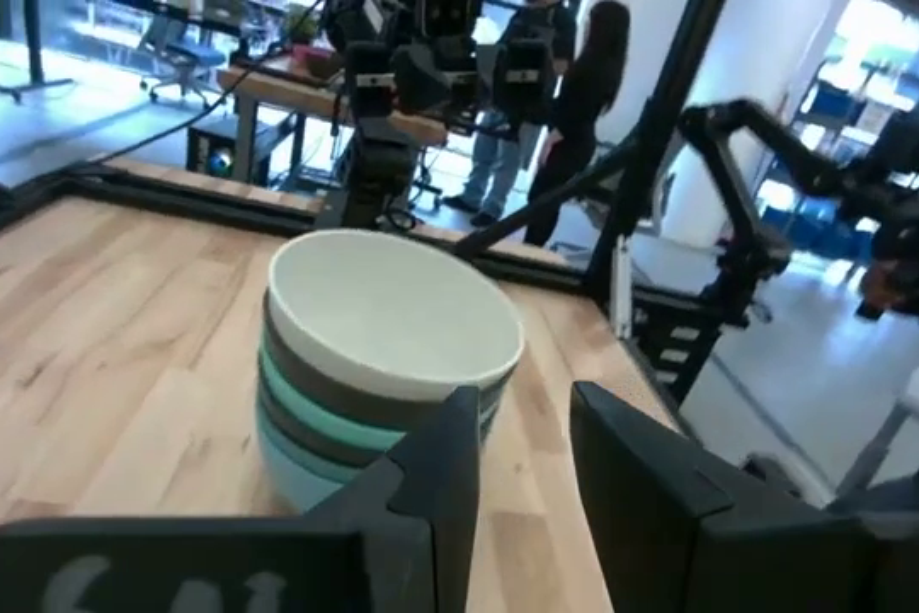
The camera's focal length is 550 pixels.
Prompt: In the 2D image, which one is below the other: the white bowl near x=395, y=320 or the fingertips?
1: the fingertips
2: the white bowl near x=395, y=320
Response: 1: the fingertips

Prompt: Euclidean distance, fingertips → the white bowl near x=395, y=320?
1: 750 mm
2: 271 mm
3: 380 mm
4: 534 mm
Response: 2: 271 mm

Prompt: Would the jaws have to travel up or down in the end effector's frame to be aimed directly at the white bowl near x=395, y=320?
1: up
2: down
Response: 2: down

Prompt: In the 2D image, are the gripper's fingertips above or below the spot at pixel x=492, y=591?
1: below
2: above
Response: 2: above

